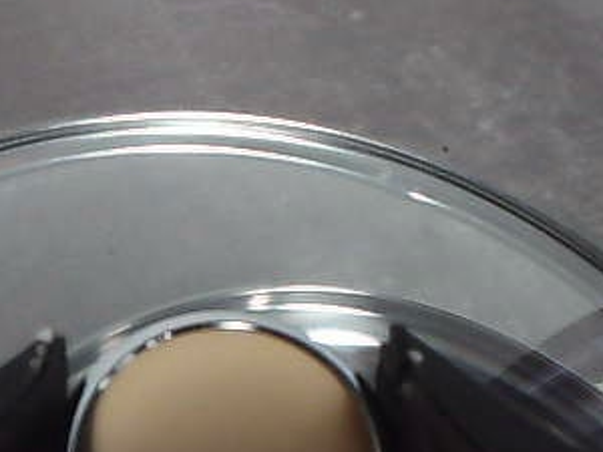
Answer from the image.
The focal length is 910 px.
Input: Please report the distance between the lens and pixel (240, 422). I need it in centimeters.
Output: 11.0 cm.
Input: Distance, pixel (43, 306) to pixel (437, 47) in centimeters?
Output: 48.9 cm.
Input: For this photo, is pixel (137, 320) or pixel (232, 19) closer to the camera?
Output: Pixel (137, 320).
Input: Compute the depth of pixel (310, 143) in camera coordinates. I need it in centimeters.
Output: 22.7 cm.
